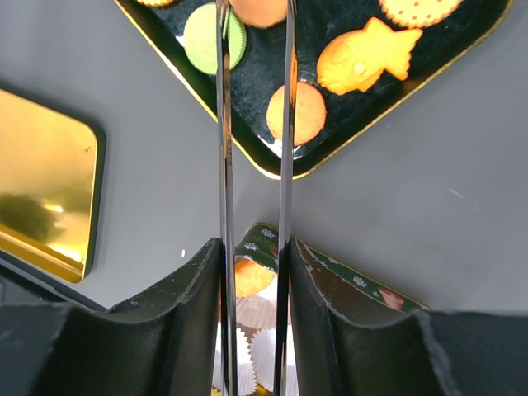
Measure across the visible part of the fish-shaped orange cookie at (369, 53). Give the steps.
Actual size ≈ 6.1 cm
Opposite edges: (316, 69), (416, 40)
Size in the image = √((416 - 316)² + (69 - 40)²) = 104 px
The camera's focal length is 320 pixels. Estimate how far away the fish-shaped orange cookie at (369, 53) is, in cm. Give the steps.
Depth = focal length · actual size / size in the image = 320 · 6.1 / 104 = 18.8 cm
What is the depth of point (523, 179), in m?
0.212
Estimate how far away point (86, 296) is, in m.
0.364
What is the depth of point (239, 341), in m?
0.282
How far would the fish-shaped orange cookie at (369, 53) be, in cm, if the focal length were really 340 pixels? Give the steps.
Depth = focal length · actual size / size in the image = 340 · 6.1 / 104 = 19.9 cm
